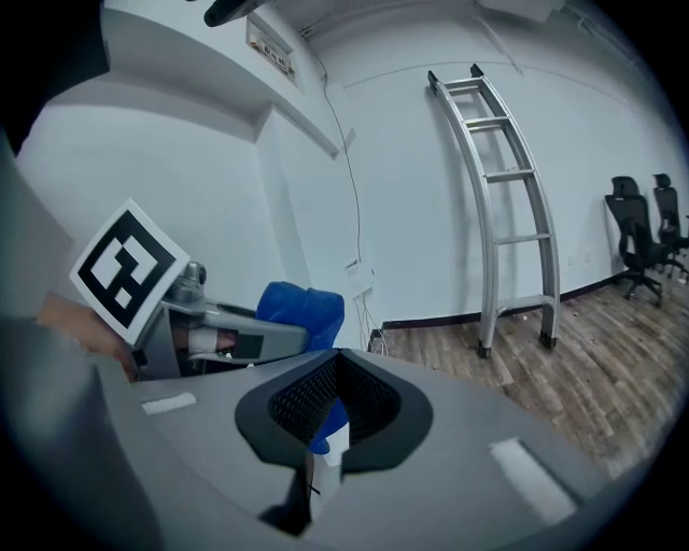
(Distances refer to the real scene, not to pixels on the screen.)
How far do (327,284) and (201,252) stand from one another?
0.493 m

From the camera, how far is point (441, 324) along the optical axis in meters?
1.199

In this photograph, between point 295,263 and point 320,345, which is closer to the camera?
point 320,345

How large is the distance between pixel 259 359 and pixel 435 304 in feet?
4.432

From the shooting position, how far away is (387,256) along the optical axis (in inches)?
47.85

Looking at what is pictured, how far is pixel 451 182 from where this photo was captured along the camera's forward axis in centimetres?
93.6

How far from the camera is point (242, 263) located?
46.6 centimetres

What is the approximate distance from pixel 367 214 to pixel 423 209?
0.407 metres

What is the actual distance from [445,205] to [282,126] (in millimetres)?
1084

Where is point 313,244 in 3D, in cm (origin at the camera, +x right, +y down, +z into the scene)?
(-12.4, -10.9, 66.3)

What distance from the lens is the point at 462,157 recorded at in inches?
33.70

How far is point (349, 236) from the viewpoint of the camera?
3.529 ft

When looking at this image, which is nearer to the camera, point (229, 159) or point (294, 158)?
point (229, 159)

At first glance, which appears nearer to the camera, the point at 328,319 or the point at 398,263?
the point at 328,319

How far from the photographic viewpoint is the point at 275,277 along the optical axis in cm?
58.6

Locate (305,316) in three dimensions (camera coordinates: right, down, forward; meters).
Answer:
(-0.038, 0.045, 0.155)

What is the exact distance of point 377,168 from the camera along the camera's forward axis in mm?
1062
